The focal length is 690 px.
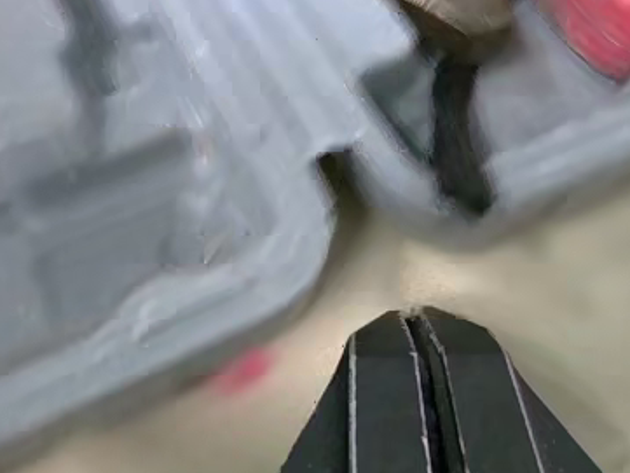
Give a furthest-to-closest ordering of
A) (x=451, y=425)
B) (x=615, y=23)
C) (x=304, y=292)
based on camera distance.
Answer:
(x=615, y=23), (x=304, y=292), (x=451, y=425)

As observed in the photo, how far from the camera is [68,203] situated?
105mm

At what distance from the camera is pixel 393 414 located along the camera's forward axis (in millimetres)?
68

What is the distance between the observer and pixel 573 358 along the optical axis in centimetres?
10.1

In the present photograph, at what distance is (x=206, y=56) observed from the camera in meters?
0.109

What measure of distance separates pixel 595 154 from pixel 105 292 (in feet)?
0.256

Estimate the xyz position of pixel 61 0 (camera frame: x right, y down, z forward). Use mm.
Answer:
(-43, -39, 119)

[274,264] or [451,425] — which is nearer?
[451,425]

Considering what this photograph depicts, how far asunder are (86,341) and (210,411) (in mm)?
20

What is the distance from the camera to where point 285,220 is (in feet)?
0.308

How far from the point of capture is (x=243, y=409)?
0.095 metres

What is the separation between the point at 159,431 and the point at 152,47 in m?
0.061

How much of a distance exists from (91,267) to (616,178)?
84 millimetres

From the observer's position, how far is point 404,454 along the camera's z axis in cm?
6.3

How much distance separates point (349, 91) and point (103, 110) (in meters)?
0.039

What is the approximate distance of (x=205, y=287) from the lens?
0.089 m

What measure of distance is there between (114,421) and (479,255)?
0.197 ft

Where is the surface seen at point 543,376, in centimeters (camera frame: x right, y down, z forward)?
(3.4, 2.1, 9.9)

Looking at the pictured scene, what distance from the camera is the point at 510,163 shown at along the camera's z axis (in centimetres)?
10.1

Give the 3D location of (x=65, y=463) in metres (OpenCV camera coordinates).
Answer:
(-0.034, 0.031, 0.091)

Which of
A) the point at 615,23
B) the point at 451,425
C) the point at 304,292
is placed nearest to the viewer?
the point at 451,425

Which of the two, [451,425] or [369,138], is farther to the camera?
[369,138]
